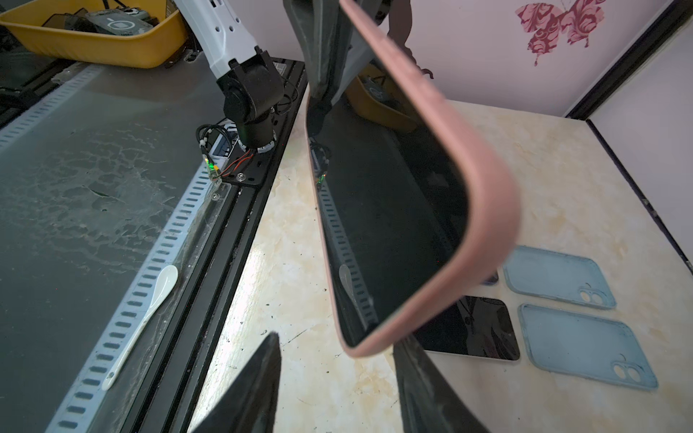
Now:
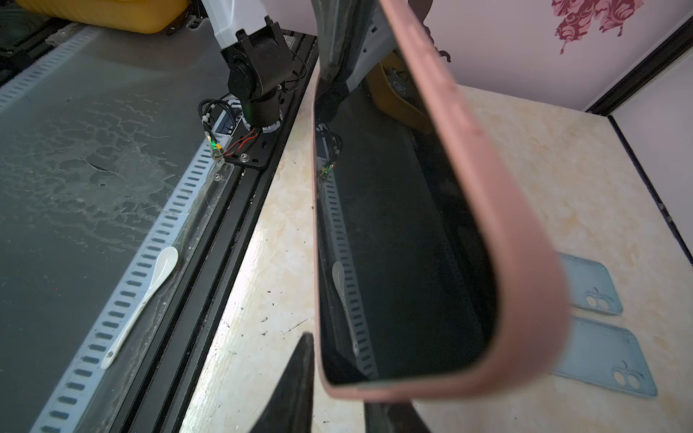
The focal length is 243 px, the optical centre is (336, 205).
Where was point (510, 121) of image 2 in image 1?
[493, 130]
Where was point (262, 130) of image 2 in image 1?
[257, 150]
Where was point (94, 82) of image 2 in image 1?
[96, 115]
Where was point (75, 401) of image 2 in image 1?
[75, 424]
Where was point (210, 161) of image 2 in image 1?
[208, 182]
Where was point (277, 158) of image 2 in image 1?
[272, 176]
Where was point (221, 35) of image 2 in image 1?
[215, 66]
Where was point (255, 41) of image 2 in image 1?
[246, 68]
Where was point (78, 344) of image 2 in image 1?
[79, 367]
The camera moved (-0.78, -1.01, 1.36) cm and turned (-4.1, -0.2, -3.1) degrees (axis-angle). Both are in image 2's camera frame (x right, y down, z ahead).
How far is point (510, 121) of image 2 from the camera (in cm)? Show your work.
Same point in image 1: (493, 130)
Lens distortion: small
Without the rotation = (493, 130) rotated by (4.1, 0.2, 3.1) degrees = (502, 119)
Shift in x = 502 − 510 = -8 px, too small to triangulate
Estimated depth ≈ 53.1 cm
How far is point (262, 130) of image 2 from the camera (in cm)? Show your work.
Same point in image 1: (257, 150)
Lens distortion: small
Without the rotation = (257, 150) rotated by (4.1, 0.2, 3.1) degrees = (260, 127)
Shift in y = 127 − 130 = -3 px, too small to triangulate
Estimated depth ≈ 41.7 cm
